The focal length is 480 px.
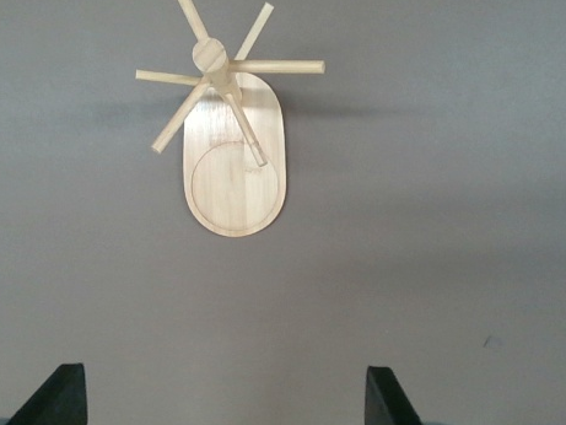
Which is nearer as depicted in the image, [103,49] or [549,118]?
[103,49]

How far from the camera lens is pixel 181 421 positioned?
69.0 centimetres

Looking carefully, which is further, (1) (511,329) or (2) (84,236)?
(1) (511,329)

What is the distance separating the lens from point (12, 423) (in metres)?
0.112

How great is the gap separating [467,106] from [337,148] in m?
0.182

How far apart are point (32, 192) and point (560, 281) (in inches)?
29.42

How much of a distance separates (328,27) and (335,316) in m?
0.392

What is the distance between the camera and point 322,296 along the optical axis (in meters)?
0.674

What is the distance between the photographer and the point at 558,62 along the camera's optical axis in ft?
2.122

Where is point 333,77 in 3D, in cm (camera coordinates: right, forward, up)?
(6.6, 63.4, 17.8)

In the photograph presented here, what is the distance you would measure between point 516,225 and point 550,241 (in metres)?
0.055

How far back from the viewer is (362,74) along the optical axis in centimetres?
63.6

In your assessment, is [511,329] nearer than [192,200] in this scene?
No

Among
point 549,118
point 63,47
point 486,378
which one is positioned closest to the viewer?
point 63,47

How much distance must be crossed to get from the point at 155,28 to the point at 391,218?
404mm

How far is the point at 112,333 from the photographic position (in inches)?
26.27

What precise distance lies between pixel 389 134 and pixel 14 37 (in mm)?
516

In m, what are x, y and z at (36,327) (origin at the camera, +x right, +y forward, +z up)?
(-0.355, 0.660, -0.165)

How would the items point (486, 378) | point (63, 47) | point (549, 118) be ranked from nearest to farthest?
point (63, 47)
point (549, 118)
point (486, 378)

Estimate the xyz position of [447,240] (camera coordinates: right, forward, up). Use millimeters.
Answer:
(227, 672, -38)

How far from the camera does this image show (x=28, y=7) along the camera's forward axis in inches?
23.71

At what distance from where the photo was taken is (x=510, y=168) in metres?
0.663

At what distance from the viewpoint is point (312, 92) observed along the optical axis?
0.636 meters
